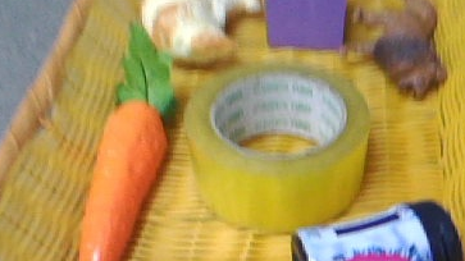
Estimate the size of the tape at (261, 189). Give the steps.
Real span ≈ 9.9 cm
Opposite edges: (190, 147), (365, 147)
Span in the image = 365 - 190 = 175 px
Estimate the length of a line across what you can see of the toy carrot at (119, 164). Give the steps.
Real span ≈ 3.7 cm
Opposite edges: (96, 158), (157, 175)
Span in the image = √((157 - 96)² + (175 - 158)²) = 63 px
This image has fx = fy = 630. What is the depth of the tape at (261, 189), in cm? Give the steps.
Distance from the camera = focal length · real span / span in the image = 630 · 9.9 / 175 = 35.6 cm
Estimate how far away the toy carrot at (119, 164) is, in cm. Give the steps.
Distance from the camera = focal length · real span / span in the image = 630 · 3.7 / 63 = 37.0 cm
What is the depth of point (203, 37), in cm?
45.2
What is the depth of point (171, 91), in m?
0.423
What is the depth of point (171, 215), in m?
0.387
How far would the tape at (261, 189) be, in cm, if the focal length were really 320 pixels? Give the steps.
Distance from the camera = focal length · real span / span in the image = 320 · 9.9 / 175 = 18.1 cm
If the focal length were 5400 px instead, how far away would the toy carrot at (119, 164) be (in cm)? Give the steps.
Distance from the camera = focal length · real span / span in the image = 5400 · 3.7 / 63 = 317.1 cm
